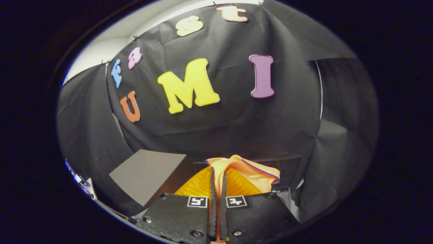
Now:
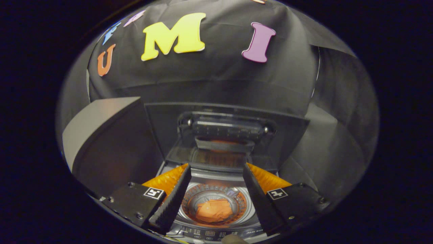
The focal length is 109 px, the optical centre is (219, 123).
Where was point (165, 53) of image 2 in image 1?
[189, 106]
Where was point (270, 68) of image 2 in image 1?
[278, 98]
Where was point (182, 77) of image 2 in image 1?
[208, 124]
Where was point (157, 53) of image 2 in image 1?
[182, 107]
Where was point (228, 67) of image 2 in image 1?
[244, 110]
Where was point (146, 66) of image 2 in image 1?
[176, 117]
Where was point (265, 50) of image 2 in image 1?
[269, 82]
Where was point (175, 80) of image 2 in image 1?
[203, 127]
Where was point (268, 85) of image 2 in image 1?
[280, 116]
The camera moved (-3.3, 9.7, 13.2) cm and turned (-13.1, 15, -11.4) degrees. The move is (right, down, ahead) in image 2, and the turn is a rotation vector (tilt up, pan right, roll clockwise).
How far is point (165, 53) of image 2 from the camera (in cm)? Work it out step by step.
Same point in image 1: (189, 106)
Lens distortion: too large to triangulate
Estimated depth ≈ 37.5 cm
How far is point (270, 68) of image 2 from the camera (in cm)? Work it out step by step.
Same point in image 1: (278, 98)
Lens distortion: too large to triangulate
Estimated depth ≈ 43.4 cm
